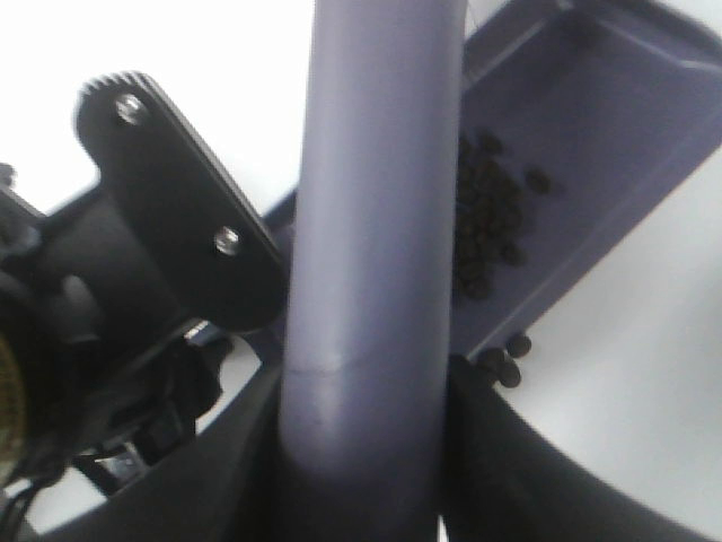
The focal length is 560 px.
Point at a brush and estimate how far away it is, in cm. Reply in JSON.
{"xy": [372, 226], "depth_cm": 9.3}
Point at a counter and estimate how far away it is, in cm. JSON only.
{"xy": [632, 374], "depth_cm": 21.6}
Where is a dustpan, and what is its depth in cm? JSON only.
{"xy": [598, 92], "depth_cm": 21.9}
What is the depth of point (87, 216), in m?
0.173
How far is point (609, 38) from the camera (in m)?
0.218
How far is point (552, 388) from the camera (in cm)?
22.7
